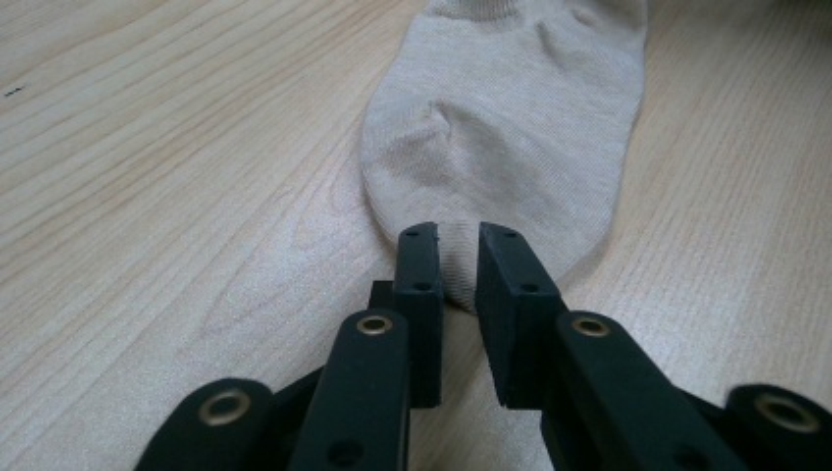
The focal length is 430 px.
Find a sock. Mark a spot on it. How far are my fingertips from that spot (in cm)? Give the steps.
Where the fingertips would meet: at (454, 243), depth ≈ 11.2 cm
Sock: at (503, 106), depth ≈ 13.4 cm
Forward = object depth - fingertip depth = 13.4 - 11.2 = 2.2 cm
Right of the fingertips ≈ 1.8 cm
Down from the fingertips ≈ -4.3 cm
Straight-line distance = √(forward² + right² + down²) = √(2.2² + 1.8² + (-4.3)²) = 5.2 cm
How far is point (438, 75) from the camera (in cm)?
14.1
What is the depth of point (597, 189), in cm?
11.9
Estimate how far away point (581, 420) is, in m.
0.061
